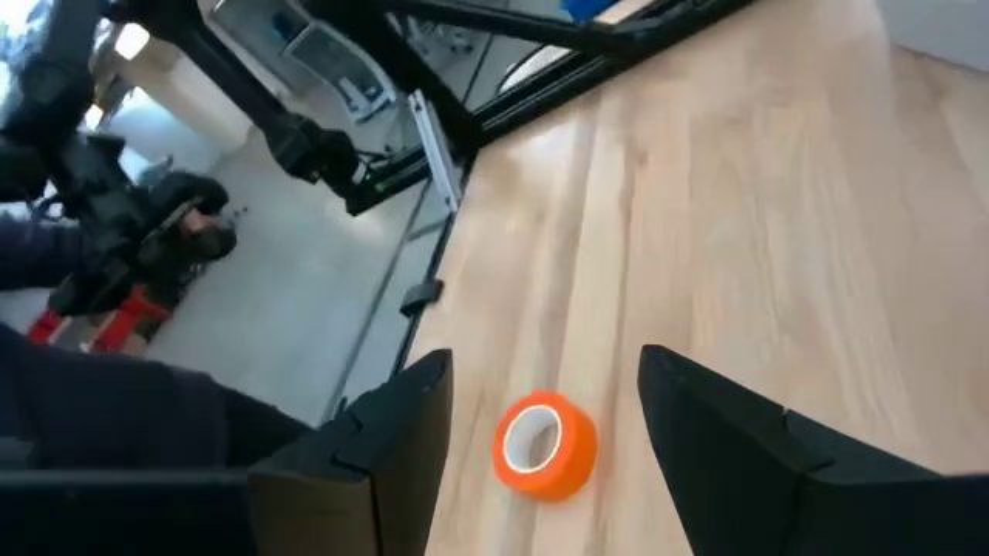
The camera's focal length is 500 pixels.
Prompt: In a straight line, how far is the orange tape from the fingertips?
Response: 0.193 metres.

